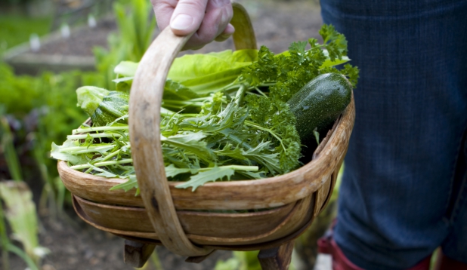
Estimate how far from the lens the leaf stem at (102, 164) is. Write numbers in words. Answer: Twenty-five inches.
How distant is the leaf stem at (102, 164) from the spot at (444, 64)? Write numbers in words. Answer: Seventeen inches.
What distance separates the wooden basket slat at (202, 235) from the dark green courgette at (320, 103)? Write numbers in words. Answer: Eight inches.
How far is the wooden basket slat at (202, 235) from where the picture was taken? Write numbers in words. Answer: Twenty-three inches.
